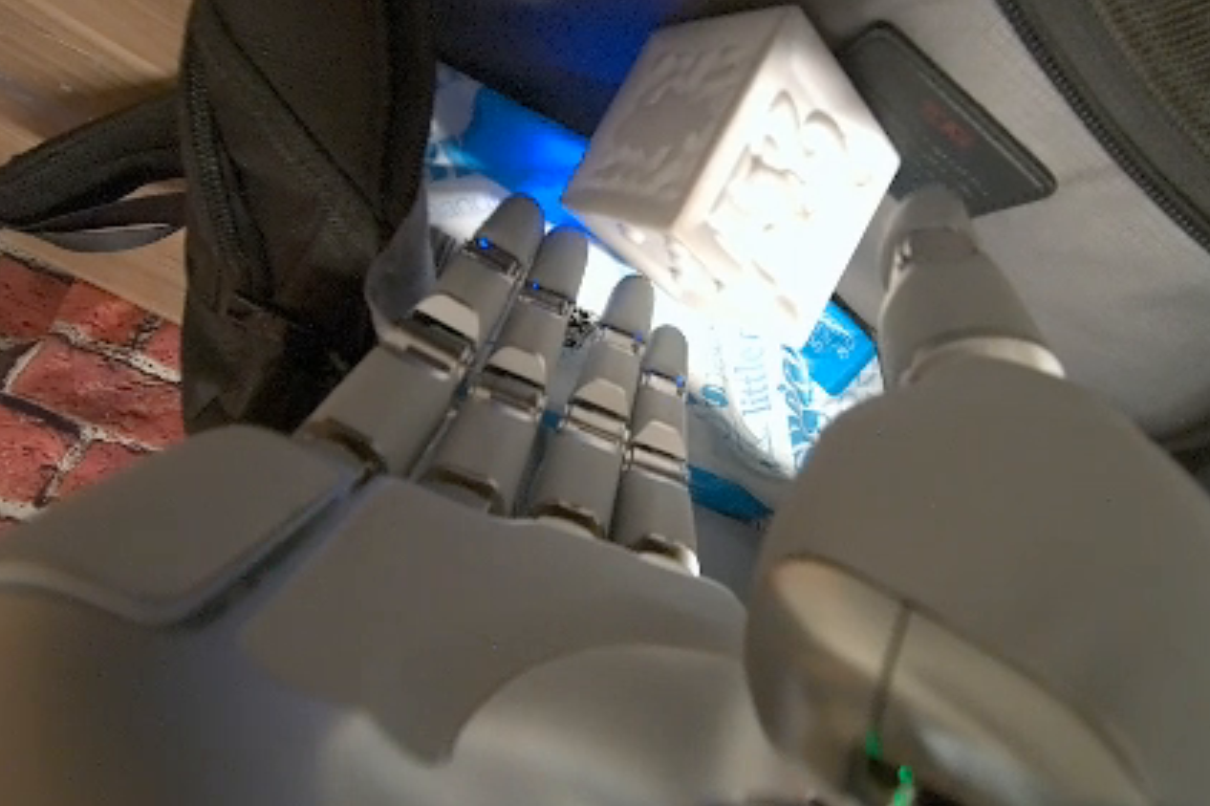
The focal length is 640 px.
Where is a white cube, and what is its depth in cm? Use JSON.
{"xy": [738, 153], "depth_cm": 13.3}
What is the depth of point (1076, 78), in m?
0.108
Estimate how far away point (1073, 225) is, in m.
0.153
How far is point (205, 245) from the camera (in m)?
0.209
